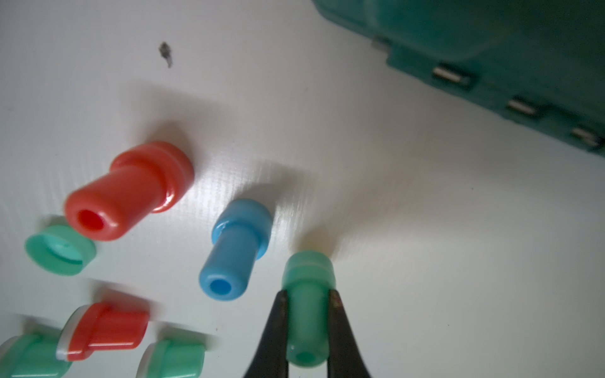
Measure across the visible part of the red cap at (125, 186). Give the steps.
True span: about 2.3 cm
Opposite edges: (112, 162), (143, 217)
Span in pixels = sqrt((143 - 112)^2 + (217 - 162)^2) = 63 px
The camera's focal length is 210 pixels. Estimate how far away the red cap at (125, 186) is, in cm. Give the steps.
Distance = focal length * true span / span in pixels = 210 * 2.3 / 63 = 7.7 cm
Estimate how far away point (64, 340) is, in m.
0.11
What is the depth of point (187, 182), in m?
0.09
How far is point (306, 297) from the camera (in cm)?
8.6
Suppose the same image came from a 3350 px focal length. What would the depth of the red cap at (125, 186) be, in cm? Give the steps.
Distance = focal length * true span / span in pixels = 3350 * 2.3 / 63 = 122.3 cm
